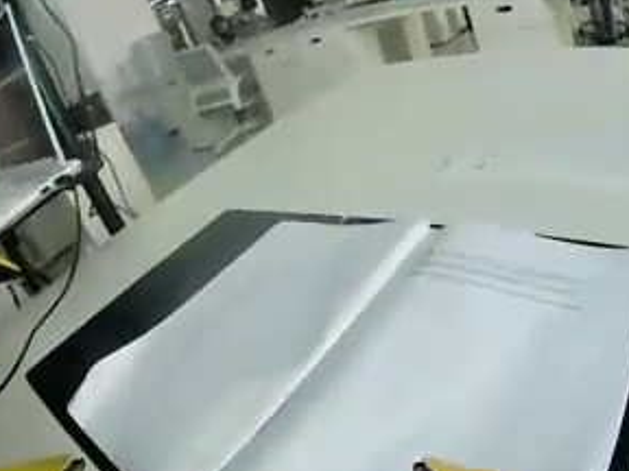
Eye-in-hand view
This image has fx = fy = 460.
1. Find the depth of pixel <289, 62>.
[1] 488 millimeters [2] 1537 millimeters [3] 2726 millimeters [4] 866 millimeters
3
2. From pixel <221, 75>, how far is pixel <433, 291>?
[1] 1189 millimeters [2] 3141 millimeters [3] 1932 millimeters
2
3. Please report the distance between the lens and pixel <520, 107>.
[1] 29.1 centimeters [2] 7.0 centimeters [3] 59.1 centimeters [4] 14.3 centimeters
3
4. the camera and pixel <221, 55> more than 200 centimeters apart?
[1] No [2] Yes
2
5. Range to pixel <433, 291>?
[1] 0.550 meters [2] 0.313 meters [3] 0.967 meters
2
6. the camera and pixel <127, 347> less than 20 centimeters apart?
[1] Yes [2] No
2
